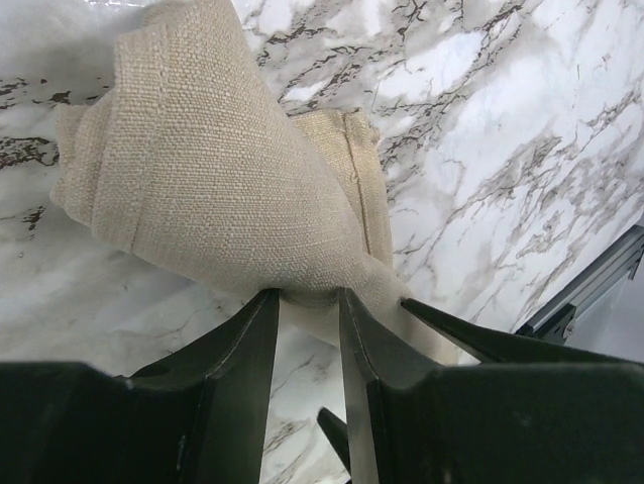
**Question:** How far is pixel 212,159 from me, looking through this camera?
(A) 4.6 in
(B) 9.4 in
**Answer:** (A) 4.6 in

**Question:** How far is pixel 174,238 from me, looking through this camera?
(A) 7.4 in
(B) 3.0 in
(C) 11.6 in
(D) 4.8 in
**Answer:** (D) 4.8 in

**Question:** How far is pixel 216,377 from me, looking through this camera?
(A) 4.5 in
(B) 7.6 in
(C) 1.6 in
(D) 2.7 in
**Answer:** (D) 2.7 in

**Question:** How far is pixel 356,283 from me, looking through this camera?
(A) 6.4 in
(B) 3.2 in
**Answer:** (A) 6.4 in

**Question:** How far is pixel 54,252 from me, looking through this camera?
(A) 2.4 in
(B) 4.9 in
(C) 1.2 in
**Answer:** (B) 4.9 in

